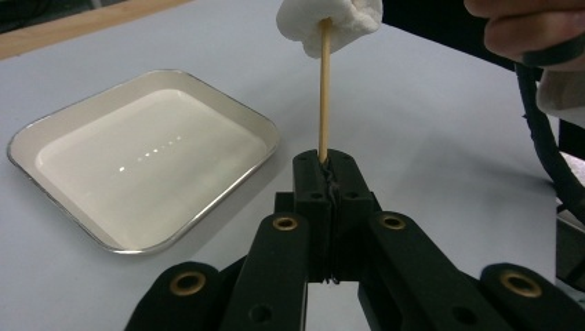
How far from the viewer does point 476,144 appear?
0.984 ft

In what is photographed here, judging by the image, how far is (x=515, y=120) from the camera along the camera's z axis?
33.9cm

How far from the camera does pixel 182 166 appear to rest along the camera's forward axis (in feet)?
0.762

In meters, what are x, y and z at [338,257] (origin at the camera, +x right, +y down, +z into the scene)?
(0.012, 0.024, 0.079)

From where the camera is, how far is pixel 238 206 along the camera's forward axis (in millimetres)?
216

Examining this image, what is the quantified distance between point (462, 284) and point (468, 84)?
398 millimetres

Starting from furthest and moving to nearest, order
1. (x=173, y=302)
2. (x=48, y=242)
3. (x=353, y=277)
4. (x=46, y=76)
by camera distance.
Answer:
(x=46, y=76) → (x=48, y=242) → (x=353, y=277) → (x=173, y=302)

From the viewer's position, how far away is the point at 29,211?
0.635ft

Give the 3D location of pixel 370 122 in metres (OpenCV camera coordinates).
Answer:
(0.078, -0.044, 0.300)

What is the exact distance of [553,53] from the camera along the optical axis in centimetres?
14.8

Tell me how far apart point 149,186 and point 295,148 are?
0.120 meters

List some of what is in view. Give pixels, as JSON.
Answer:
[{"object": "skewer", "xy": [322, 88]}]

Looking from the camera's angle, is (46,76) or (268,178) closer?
(268,178)

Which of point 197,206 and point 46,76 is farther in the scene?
point 46,76

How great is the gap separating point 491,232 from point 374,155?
0.357 feet

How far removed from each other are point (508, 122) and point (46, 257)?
434 mm

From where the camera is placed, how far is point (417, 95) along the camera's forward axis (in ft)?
1.134

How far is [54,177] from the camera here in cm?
21.2
